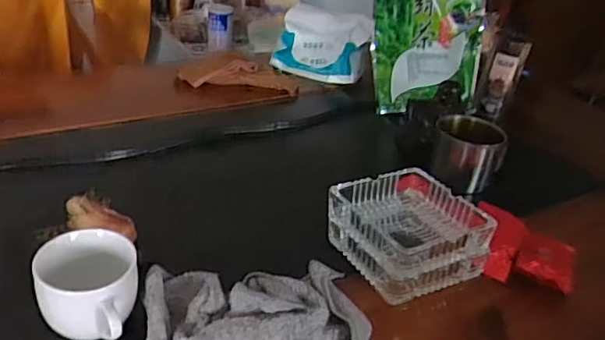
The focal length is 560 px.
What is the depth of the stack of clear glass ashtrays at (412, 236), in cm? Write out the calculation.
Edge pixels: (327, 225), (497, 225)
Real size ~ 16.9 cm
Apparent size = 497 - 327 = 170 px
Depth = focal length * real size / apparent size = 560 * 16.9 / 170 = 55.7 cm
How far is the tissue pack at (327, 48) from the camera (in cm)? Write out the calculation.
Edge pixels: (279, 35), (364, 57)
Real size ~ 15.1 cm
Apparent size = sqrt((364 - 279)**2 + (57 - 35)**2) = 88 px
Depth = focal length * real size / apparent size = 560 * 15.1 / 88 = 96.1 cm
